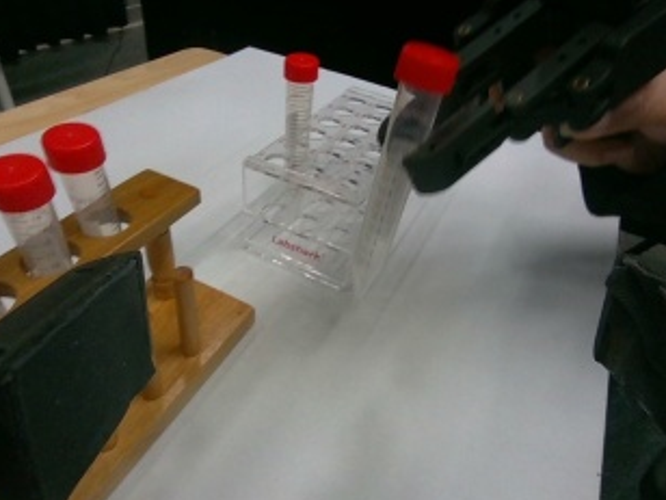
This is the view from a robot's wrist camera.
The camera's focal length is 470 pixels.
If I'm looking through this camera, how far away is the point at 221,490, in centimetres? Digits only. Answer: 21.0
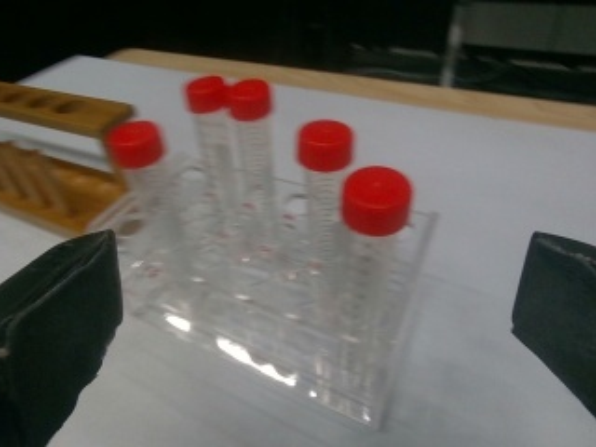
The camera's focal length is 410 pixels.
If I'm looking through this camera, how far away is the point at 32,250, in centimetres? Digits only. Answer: 29.3
